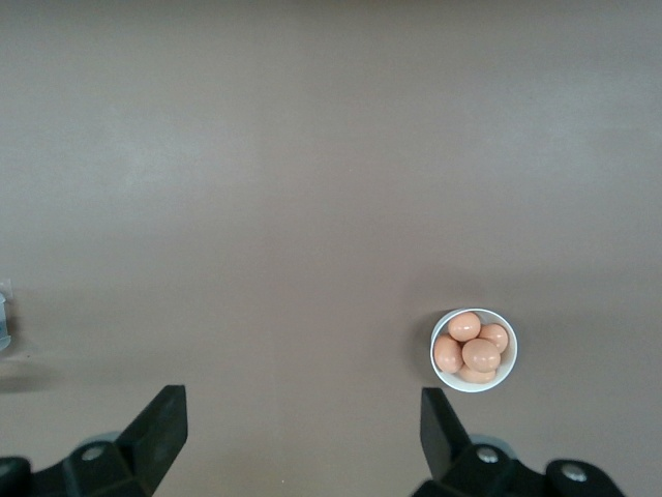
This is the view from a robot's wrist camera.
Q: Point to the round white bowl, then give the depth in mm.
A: (x=510, y=367), 538 mm
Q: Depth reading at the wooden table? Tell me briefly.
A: The camera can't see the wooden table from here.
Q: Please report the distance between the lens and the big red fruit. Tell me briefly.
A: No big red fruit in view, so I can't say.
